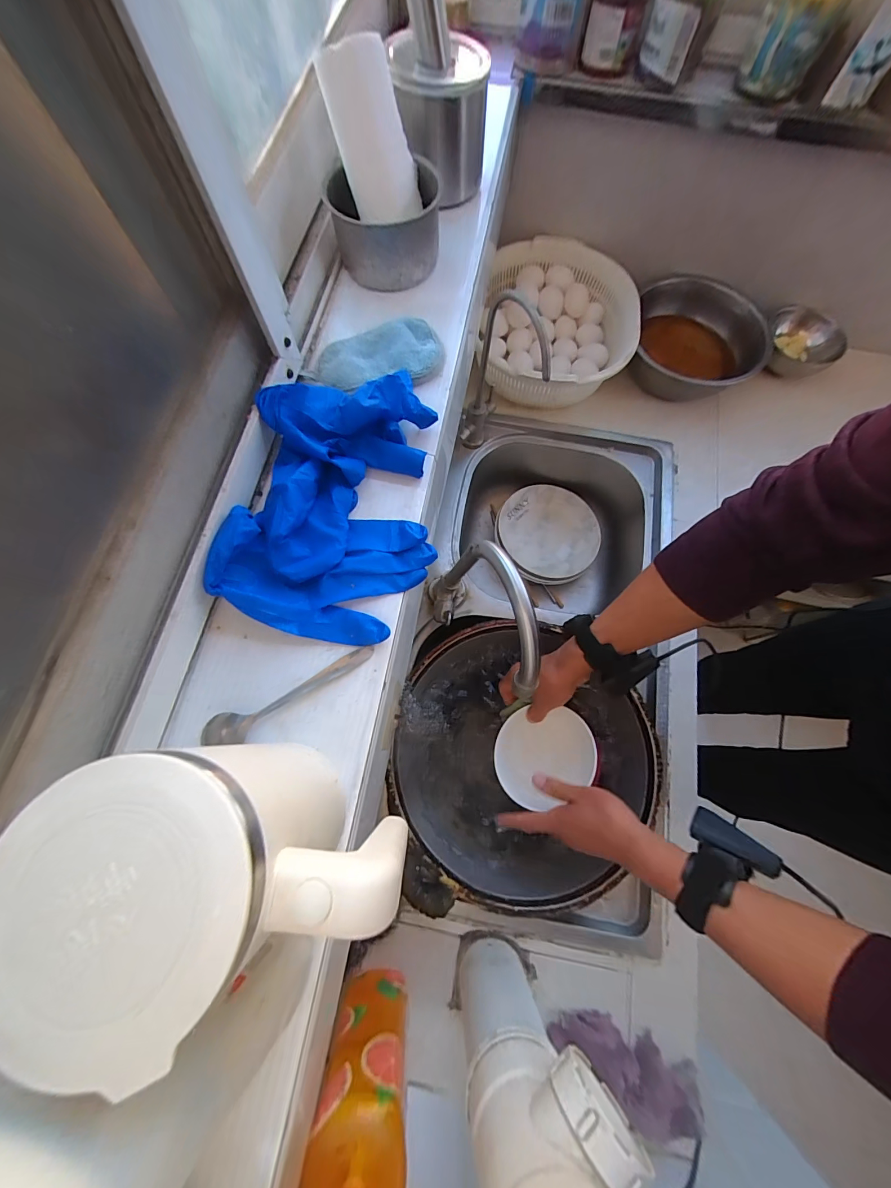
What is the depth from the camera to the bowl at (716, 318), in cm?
70.8
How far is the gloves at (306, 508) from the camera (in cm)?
30.3
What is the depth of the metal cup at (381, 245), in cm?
38.4
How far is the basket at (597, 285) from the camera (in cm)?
70.7
